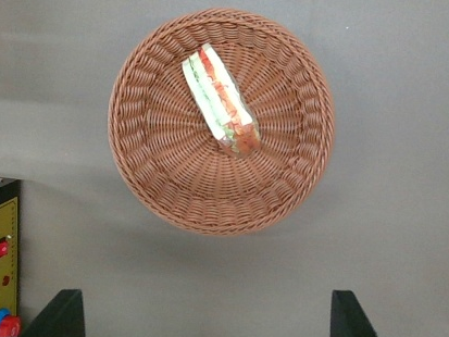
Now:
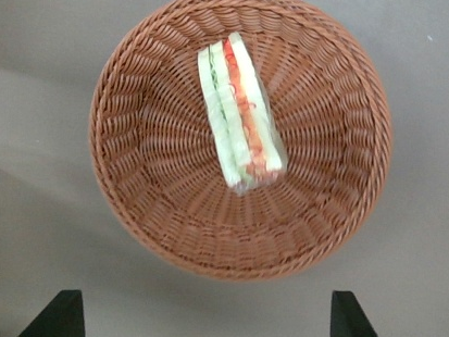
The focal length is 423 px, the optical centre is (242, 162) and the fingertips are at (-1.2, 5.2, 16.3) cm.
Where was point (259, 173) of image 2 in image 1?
[238, 129]
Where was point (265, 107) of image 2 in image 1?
[236, 89]
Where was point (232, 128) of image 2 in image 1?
[213, 103]
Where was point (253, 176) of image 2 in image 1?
[234, 131]
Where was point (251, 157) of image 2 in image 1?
[230, 117]
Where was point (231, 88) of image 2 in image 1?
[208, 78]
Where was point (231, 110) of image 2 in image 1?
[211, 92]
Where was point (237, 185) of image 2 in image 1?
[223, 138]
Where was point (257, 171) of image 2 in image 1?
[236, 127]
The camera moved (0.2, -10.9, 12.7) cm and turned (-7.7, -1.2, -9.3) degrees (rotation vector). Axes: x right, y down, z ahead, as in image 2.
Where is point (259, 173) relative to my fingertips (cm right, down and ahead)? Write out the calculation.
Match in image 1: (238, 129)
Lens distortion: small
With the camera's turn undone = (238, 129) rotated by (7.7, 1.2, 9.3) degrees = (257, 72)
Shift in y = 72 - 173 = -101 px
Pixels from centre = 72 - 162 = -90 px
Depth = (focal length × move down - pixels from centre × move ahead) / shift = (423 × (-10.9) - (-90) × 12.7) / (-101) = (-4610.7 - (-1143)) / (-101) = -3467.7 / (-101) = 34.3 cm
Right of the camera = (x - centre x) × depth / focal length = (259 - 242) × 34.3 / 423 = 1.4 cm
Down from the camera = (y - centre y) × depth / focal length = (173 - 162) × 34.3 / 423 = 0.9 cm
Offset = (right, down, depth) - fingertips = (1.4, 0.9, 34.3) - (-1.2, 5.2, 16.3) = (2.6, -4.3, 18.0) cm
Would the fingertips close on that exact spot? no
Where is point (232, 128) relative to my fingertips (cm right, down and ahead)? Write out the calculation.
Match in image 1: (213, 103)
Lens distortion: small
With the camera's turn undone = (213, 103) rotated by (7.7, 1.2, 9.3) degrees = (236, 41)
Shift in y = 41 - 128 = -87 px
Pixels from centre = 41 - 162 = -121 px
Depth = (focal length × move down - pixels from centre × move ahead) / shift = (423 × (-10.9) - (-121) × 12.7) / (-87) = (-4610.7 - (-1536.7)) / (-87) = -3074 / (-87) = 35.3 cm
Right of the camera = (x - centre x) × depth / focal length = (232 - 242) × 35.3 / 423 = -0.8 cm
Down from the camera = (y - centre y) × depth / focal length = (128 - 162) × 35.3 / 423 = -2.8 cm
Offset = (right, down, depth) - fingertips = (-0.8, -2.8, 35.3) - (-1.2, 5.2, 16.3) = (0.4, -8.0, 19.0) cm
Would the fingertips close on that exact spot? no
